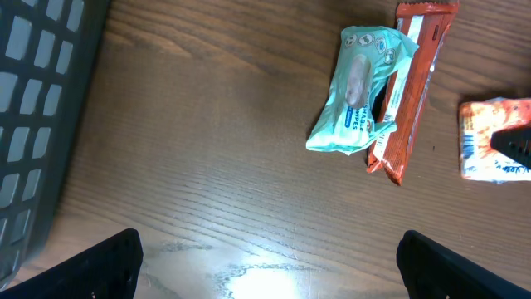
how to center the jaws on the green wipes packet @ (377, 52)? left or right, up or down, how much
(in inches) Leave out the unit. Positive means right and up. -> [+3.6, +1.8]
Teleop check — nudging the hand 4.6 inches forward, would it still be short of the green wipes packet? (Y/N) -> Y
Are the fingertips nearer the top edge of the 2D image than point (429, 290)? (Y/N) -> Y
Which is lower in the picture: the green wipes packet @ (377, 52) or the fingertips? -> the fingertips
